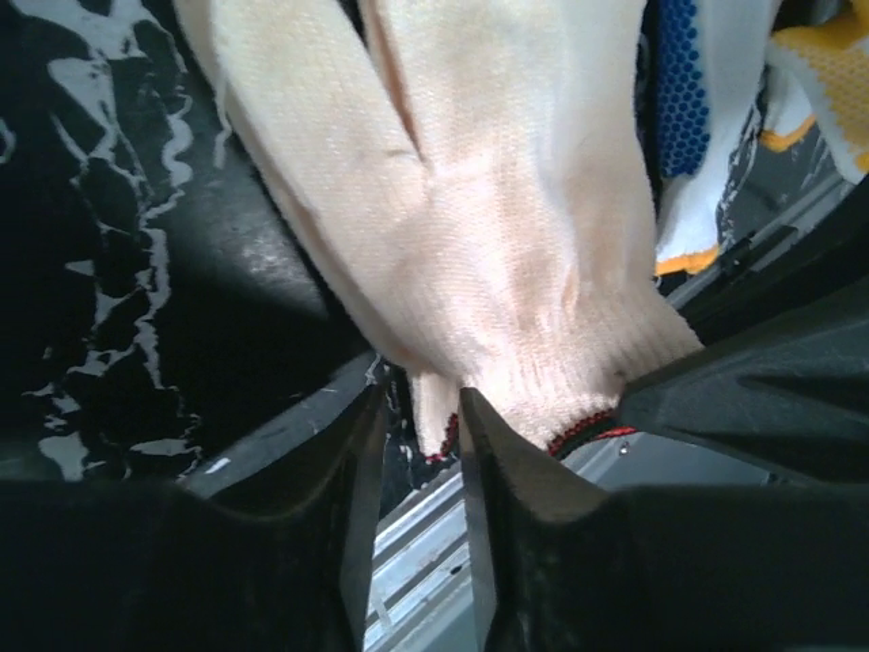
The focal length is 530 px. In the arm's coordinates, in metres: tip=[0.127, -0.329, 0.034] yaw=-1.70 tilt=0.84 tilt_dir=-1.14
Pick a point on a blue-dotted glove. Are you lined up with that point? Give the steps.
Blue-dotted glove: pixel (686, 110)
Spot straight below the gripper: (369, 366)
Offset right in the picture ≈ 0.134 m
Offset up in the picture ≈ 0.068 m
Picture right, in the arm's axes = (cos(yaw), sin(yaw)) = (cos(-1.70), sin(-1.70)) = (-0.129, -0.992)
Picture up, in the arm's axes = (-sin(yaw), cos(yaw)) = (0.992, -0.129)
Move = offset right × picture right + offset up × picture up = 0.134 × (-0.129, -0.992) + 0.068 × (0.992, -0.129) = (0.050, -0.142) m
Target = tip + move = (0.127, -0.329) + (0.050, -0.142) = (0.177, -0.471) m
Length of the move = √(0.050² + (-0.142)²) = 0.151 m
Lined up (within 0.02 m)? 0.151 ≥ 0.02, so no
